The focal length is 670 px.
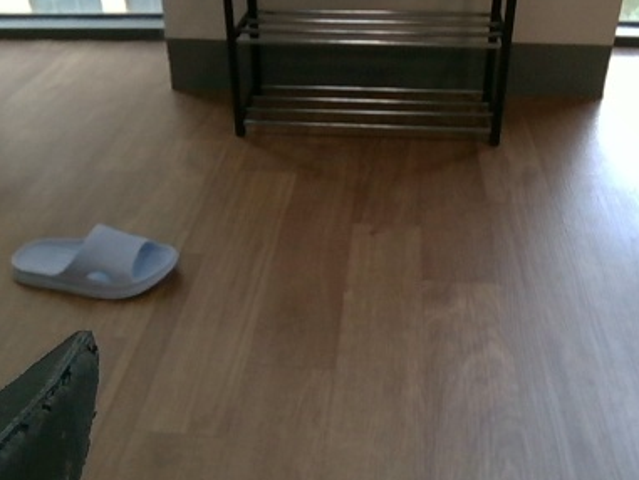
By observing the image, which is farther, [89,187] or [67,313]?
[89,187]

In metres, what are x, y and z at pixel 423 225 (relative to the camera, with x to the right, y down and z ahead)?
(0.166, -0.024, 1.066)

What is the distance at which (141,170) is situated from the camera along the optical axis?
47.45 inches

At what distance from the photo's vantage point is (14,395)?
8.0cm

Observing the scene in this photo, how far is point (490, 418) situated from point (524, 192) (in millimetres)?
517

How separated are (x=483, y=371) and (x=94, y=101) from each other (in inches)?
41.53

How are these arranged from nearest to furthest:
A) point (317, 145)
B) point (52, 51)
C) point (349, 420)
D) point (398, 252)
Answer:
point (349, 420) → point (398, 252) → point (317, 145) → point (52, 51)

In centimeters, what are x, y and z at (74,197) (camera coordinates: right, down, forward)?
(-41.5, -7.3, 112.9)

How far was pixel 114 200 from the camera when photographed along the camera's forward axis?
1.119 m

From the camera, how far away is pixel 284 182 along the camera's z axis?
3.870 ft

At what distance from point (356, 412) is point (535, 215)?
51.1cm

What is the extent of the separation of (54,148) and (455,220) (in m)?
0.766

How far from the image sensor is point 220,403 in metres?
0.773

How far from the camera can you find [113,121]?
1369 millimetres

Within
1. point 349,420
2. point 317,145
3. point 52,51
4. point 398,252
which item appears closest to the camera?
point 349,420

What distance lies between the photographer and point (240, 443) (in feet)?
2.393

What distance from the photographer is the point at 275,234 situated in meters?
1.047

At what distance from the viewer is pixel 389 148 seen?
1.286m

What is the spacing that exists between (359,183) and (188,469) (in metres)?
0.615

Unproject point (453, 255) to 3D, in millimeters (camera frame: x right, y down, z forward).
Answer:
(201, 23, 1002)

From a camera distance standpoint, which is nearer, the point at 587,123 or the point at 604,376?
the point at 604,376

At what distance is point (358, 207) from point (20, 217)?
0.550 meters

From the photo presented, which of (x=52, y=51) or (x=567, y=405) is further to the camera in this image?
(x=52, y=51)
